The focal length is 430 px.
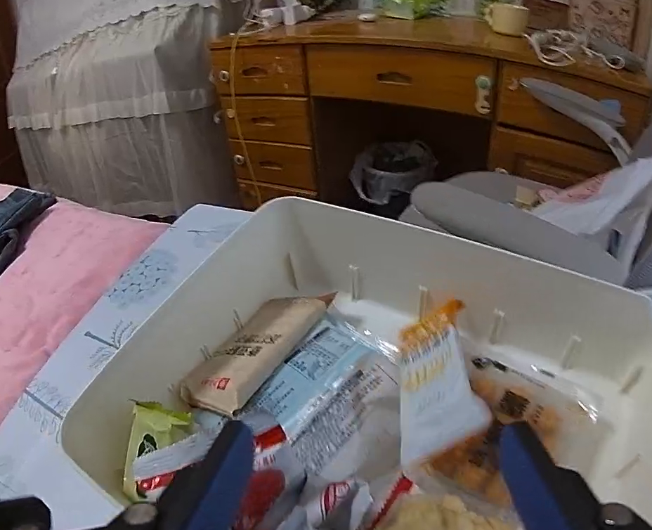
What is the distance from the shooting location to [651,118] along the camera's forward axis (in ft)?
2.274

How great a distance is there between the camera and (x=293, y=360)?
285 mm

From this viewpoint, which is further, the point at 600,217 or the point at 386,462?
the point at 600,217

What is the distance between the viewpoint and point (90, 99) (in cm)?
139.4

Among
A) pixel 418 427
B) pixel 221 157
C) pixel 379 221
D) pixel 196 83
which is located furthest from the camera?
pixel 221 157

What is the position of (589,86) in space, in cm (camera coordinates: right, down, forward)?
(53.8, -39.9, 72.7)

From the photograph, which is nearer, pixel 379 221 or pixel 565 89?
pixel 379 221

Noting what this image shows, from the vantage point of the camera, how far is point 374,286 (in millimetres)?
346

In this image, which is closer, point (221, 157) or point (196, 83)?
point (196, 83)

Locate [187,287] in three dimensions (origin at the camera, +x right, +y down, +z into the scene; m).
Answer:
(-0.093, 0.013, 0.278)

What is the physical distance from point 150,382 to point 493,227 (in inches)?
12.92

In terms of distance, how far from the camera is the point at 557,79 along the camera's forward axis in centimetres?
75.9

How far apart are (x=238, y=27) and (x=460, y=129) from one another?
0.852 metres

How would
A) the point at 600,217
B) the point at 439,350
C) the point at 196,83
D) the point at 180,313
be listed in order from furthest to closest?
the point at 196,83 > the point at 600,217 > the point at 180,313 > the point at 439,350

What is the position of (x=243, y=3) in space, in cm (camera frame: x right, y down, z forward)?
(-30.2, -89.2, 124.9)

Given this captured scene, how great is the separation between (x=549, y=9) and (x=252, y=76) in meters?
0.944

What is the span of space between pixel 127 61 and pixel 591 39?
1.369 m

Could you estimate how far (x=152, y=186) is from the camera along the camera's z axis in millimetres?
1524

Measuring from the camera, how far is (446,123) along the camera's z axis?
4.679ft

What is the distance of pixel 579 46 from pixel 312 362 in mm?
1023

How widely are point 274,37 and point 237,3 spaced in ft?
1.178

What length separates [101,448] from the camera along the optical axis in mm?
221

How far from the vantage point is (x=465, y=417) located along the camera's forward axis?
0.201 m
